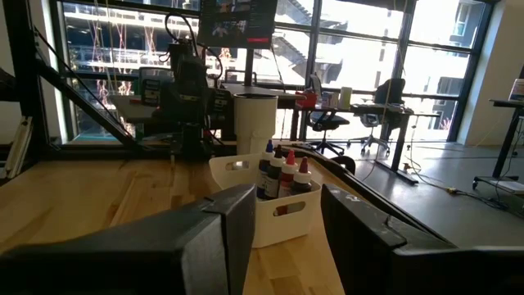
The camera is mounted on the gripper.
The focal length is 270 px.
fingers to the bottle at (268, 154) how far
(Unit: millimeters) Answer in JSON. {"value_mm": 430}
